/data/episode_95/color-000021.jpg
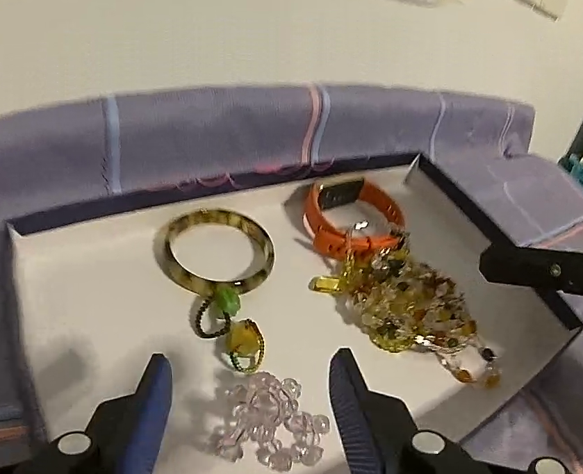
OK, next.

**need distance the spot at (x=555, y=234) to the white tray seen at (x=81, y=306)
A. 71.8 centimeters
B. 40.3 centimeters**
B

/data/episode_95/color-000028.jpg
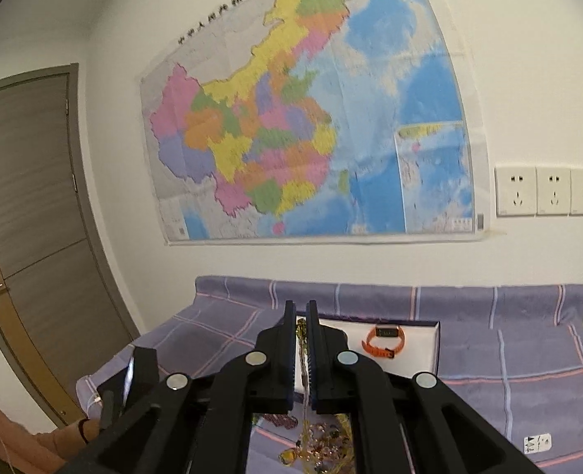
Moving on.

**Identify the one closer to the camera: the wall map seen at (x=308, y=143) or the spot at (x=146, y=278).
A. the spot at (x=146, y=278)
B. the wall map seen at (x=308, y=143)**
B

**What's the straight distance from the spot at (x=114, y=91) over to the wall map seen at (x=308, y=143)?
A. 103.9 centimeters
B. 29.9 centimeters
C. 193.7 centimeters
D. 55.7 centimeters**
A

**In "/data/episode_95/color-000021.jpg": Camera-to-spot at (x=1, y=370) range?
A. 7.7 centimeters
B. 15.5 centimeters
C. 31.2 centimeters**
B

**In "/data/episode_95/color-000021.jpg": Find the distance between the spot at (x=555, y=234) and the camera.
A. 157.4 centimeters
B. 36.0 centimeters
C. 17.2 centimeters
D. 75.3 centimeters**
B

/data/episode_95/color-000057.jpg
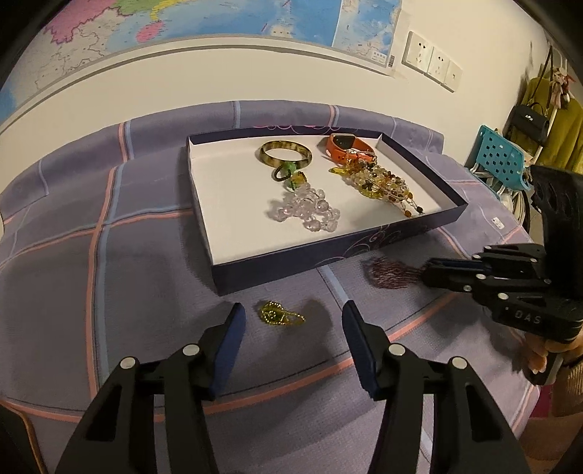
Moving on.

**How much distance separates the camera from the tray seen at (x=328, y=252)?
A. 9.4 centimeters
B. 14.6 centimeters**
B

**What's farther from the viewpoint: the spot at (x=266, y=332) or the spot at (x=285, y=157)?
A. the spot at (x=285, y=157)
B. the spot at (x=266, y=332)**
A

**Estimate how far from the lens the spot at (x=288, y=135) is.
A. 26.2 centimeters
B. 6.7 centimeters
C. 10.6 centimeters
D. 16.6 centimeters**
A

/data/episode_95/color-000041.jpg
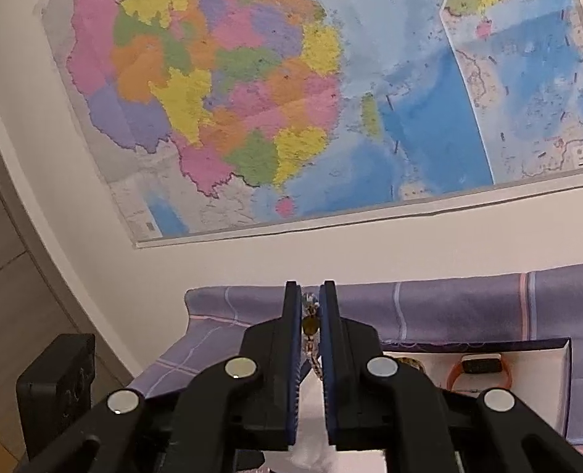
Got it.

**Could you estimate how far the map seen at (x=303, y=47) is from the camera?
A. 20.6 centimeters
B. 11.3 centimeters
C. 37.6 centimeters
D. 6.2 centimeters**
C

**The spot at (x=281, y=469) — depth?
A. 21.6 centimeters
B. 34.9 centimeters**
B

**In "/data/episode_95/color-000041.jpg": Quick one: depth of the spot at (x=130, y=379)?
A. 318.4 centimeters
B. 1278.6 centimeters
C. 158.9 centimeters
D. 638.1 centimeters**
C

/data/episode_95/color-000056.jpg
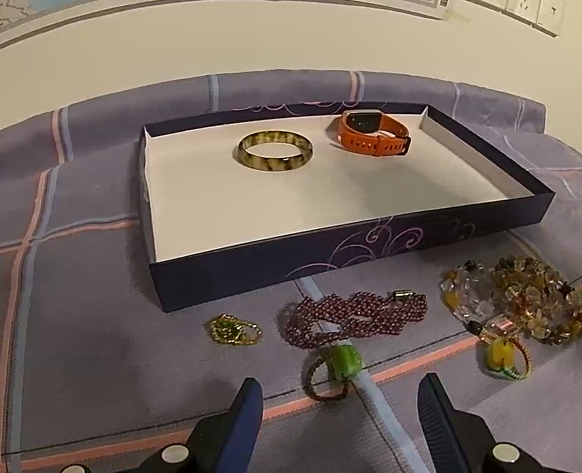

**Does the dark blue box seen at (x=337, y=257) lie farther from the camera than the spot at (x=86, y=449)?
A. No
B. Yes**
B

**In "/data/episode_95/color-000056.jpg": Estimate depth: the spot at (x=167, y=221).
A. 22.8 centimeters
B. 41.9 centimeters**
A

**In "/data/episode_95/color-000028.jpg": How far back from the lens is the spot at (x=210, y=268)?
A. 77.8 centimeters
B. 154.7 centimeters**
A

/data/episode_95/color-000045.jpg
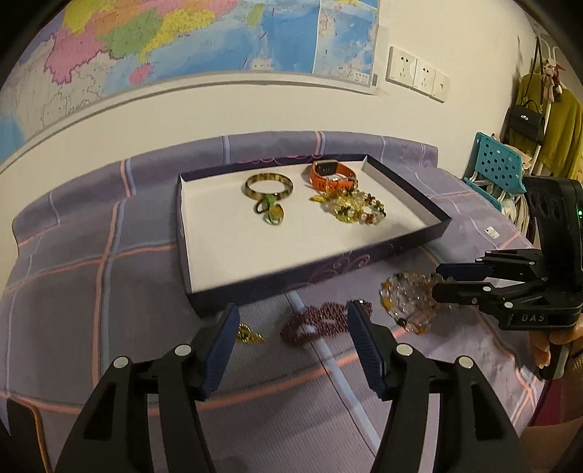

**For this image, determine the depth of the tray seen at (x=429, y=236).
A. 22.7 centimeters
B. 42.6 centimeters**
A

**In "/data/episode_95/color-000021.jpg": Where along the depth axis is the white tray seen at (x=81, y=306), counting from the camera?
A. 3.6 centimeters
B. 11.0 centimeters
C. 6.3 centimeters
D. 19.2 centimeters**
D

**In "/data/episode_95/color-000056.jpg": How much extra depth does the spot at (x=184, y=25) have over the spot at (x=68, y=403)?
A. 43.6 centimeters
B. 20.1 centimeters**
B

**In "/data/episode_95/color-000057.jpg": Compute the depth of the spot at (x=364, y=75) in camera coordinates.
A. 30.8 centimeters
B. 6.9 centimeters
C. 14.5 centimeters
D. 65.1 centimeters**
A

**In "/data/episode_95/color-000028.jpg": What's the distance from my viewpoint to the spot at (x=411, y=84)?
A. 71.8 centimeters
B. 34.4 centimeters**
B

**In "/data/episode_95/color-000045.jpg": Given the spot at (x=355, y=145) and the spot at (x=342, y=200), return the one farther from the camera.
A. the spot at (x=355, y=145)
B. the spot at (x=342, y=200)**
A

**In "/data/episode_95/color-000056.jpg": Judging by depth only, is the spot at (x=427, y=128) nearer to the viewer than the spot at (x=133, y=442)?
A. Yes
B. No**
B

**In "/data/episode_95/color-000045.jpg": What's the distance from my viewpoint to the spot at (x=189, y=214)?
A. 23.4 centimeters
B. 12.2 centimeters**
A

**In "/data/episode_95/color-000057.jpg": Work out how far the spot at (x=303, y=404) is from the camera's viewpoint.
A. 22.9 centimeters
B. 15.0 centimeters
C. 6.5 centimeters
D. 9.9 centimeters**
D

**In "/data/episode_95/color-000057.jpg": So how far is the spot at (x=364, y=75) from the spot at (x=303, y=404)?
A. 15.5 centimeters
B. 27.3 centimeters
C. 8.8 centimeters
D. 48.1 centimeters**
D

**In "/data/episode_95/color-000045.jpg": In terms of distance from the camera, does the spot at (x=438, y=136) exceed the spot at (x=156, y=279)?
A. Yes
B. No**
A

